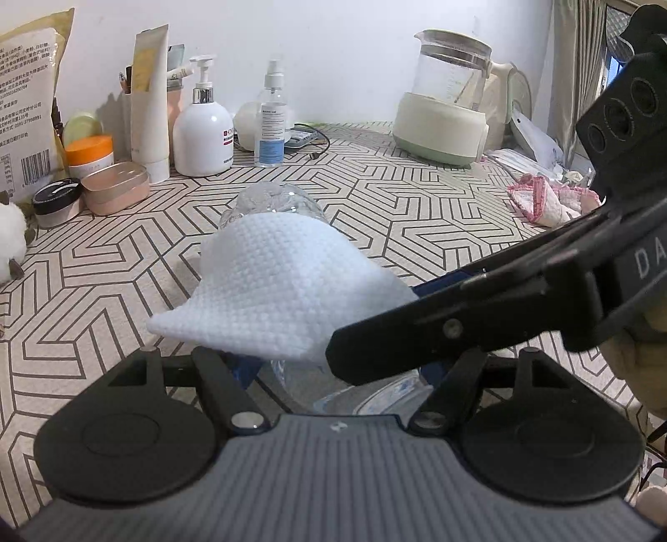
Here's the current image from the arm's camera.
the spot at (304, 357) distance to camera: 0.10 meters
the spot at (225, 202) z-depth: 0.28 meters
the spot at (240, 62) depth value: 0.44 meters
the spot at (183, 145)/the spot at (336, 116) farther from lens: The spot at (336, 116)
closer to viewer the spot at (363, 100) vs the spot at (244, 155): The spot at (244, 155)
